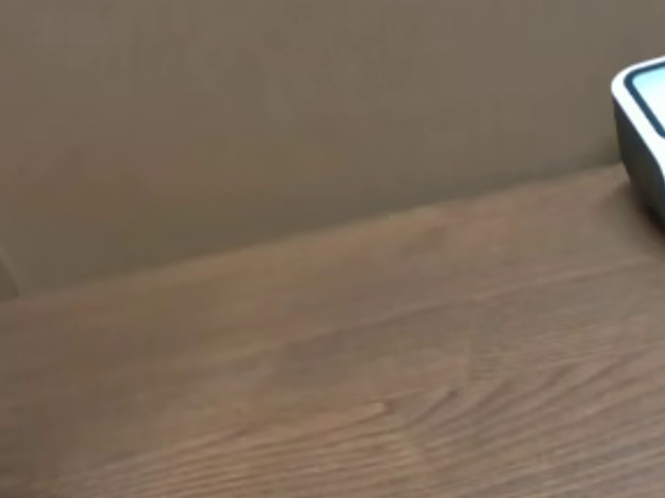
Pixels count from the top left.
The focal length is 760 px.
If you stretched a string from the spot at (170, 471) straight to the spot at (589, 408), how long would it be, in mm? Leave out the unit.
223
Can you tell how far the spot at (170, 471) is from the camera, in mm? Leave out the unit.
415
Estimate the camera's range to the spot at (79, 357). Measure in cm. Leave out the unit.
57.6
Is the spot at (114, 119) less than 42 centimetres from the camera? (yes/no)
no
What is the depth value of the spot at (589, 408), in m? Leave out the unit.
0.346
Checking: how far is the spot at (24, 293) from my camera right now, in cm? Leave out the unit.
77.8
